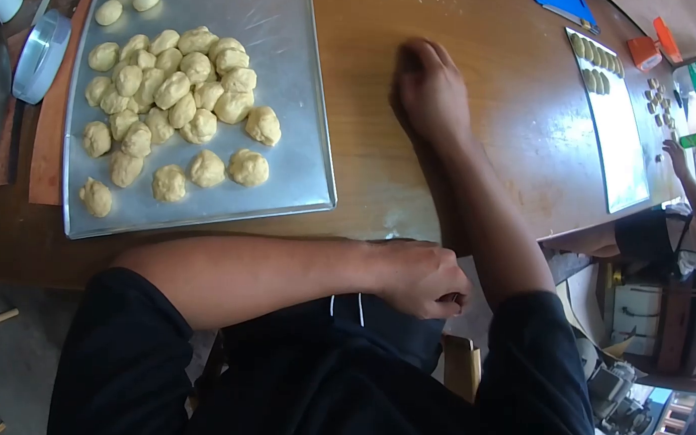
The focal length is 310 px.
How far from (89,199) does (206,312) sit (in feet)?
0.572

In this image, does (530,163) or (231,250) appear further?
(530,163)

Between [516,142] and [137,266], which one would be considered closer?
[137,266]

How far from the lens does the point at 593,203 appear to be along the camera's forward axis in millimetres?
492

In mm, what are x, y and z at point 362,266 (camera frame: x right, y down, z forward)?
(14, 48, 302)

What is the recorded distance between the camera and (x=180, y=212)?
0.289 meters

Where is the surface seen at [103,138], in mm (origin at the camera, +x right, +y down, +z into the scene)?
(-263, -78, 247)

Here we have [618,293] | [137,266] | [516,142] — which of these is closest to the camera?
[137,266]

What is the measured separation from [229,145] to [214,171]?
0.036 m

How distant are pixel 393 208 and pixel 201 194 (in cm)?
22.5

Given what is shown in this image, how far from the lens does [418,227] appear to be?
386mm

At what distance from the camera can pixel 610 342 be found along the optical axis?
155.9cm

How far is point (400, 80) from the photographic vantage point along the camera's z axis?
36.8 centimetres

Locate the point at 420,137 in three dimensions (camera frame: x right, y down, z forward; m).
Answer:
(0.088, -0.097, 0.361)

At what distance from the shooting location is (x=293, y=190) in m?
0.318

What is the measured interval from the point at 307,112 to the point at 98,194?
0.246m

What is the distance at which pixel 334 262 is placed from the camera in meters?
0.294

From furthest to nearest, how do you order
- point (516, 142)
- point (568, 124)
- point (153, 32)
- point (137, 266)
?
point (568, 124) > point (516, 142) > point (153, 32) > point (137, 266)

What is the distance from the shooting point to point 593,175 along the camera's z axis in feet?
1.635

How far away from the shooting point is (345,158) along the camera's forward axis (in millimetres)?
364

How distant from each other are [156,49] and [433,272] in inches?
15.37

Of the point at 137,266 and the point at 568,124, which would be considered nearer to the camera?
the point at 137,266

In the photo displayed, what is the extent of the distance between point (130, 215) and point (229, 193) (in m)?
0.117
